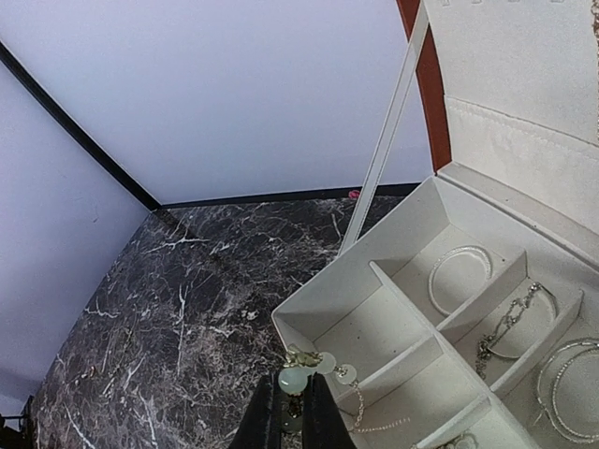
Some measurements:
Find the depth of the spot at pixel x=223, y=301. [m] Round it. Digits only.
0.39

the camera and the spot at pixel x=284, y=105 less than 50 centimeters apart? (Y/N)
Y

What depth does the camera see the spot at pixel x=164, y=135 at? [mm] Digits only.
555

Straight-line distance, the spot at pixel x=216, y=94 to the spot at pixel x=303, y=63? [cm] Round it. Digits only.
15

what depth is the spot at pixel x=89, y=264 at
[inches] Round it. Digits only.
31

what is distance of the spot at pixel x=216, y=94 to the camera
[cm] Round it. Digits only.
39

